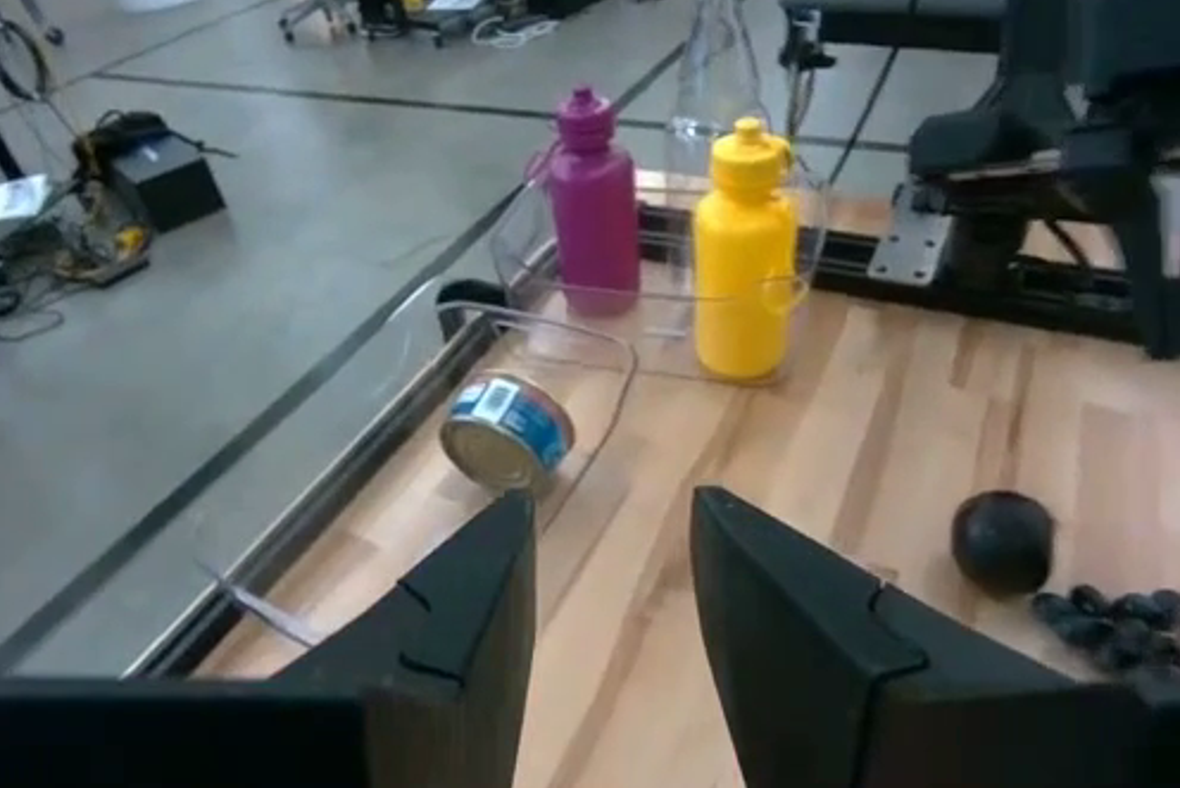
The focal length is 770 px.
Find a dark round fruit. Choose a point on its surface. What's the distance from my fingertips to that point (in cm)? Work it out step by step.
Where the fingertips would meet: at (620, 515), depth ≈ 11.0 cm
Dark round fruit: at (1005, 527), depth ≈ 41.9 cm
Ahead = object depth − fingertip depth = 41.9 − 11.0 = 30.9 cm
Right of the fingertips ≈ 24.0 cm
Down from the fingertips ≈ 6.1 cm
Distance = √(ahead² + right² + down²) = √(30.9² + 24.0² + 6.1²) = 39.6 cm
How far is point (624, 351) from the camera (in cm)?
65.5
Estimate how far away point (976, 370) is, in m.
0.583
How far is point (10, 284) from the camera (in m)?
2.813
